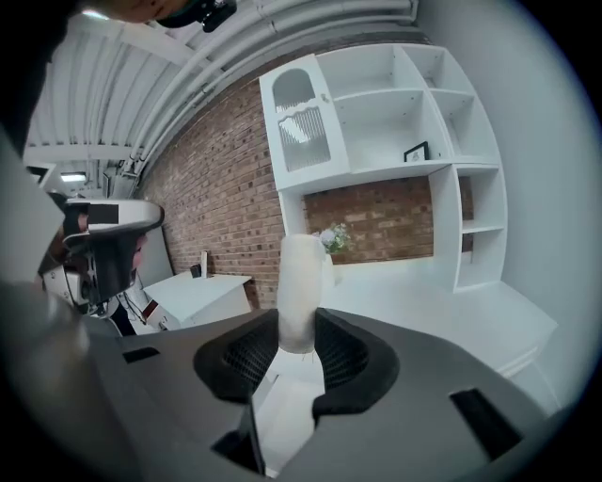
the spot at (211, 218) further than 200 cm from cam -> no
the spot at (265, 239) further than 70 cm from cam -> yes
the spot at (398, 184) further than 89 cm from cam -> no
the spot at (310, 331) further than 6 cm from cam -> yes
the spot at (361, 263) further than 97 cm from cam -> no
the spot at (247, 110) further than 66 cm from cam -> yes
